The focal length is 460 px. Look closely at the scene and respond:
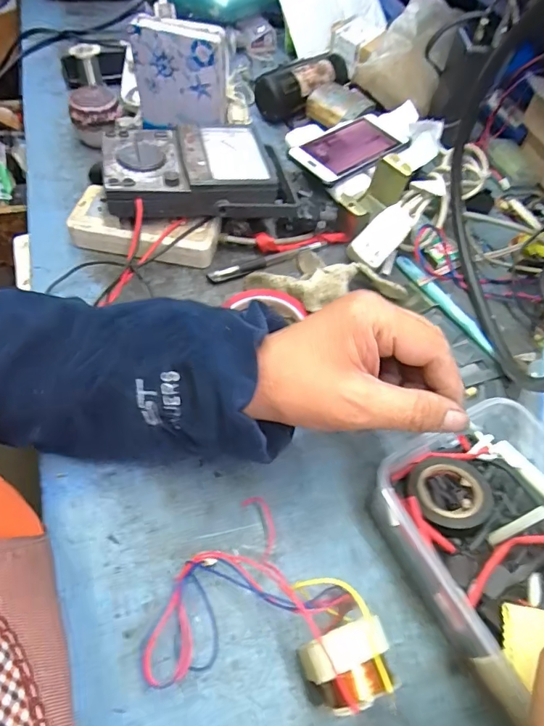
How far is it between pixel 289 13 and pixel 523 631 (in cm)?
82.0

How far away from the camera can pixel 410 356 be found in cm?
25.4

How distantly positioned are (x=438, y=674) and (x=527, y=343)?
311 millimetres

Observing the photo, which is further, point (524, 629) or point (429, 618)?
point (429, 618)

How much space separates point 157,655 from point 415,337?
0.831 ft

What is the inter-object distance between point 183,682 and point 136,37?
1.872 feet

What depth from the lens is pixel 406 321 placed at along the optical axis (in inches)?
9.83

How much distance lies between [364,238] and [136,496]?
0.326 m

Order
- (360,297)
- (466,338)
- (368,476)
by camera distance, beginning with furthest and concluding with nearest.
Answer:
1. (466,338)
2. (368,476)
3. (360,297)

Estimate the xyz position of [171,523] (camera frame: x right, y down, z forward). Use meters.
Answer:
(-0.074, 0.118, 0.337)

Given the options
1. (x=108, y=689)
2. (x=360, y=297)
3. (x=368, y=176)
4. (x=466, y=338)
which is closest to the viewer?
(x=360, y=297)

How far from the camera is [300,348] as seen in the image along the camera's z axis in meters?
0.262

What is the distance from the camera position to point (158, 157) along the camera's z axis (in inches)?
18.34

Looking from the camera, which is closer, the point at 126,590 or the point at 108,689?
the point at 108,689

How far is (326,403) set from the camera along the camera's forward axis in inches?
9.87

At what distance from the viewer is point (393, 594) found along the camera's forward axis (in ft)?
1.051

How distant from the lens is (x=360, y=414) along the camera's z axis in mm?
246

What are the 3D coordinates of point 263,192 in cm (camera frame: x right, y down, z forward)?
(-0.8, -17.0, 45.6)

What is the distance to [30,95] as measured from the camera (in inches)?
26.31

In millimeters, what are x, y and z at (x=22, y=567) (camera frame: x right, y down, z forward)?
(-135, 110, 246)

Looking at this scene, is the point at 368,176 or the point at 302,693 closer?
the point at 302,693

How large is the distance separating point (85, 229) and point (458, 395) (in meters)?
0.392

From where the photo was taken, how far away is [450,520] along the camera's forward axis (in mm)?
305
